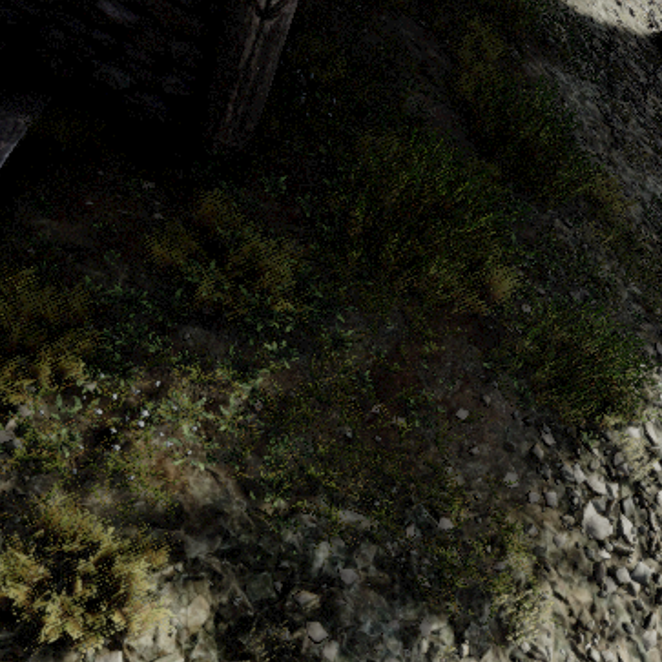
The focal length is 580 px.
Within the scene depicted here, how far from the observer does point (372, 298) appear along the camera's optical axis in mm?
4998

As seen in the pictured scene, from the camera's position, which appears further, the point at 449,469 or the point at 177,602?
the point at 449,469

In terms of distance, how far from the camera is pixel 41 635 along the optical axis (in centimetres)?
280

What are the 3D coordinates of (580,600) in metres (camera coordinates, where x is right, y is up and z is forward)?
(1.97, -2.12, 4.21)

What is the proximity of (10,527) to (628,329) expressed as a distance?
20.8 feet

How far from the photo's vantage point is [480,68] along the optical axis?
27.1 ft

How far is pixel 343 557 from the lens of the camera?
381 cm

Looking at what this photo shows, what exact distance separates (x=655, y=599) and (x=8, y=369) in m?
5.15

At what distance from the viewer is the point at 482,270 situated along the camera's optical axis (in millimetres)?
5544

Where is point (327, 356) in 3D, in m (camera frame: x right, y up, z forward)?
(-0.02, -0.23, 4.73)

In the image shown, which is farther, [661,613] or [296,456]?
[661,613]

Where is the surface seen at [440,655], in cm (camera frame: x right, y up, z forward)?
(74, -218, 358)

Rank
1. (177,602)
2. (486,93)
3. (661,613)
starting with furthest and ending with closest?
(486,93) → (661,613) → (177,602)

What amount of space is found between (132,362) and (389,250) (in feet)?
7.79

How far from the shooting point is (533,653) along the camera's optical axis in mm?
3835

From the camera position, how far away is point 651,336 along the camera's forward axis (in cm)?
680

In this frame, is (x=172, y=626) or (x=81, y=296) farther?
(x=81, y=296)

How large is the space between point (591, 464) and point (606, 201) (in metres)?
4.65

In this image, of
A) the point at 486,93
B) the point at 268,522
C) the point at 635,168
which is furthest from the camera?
the point at 635,168

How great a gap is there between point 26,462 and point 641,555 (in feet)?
15.7

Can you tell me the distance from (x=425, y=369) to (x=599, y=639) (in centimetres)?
253

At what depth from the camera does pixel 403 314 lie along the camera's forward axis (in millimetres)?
5106

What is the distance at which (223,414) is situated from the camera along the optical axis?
4.18 meters
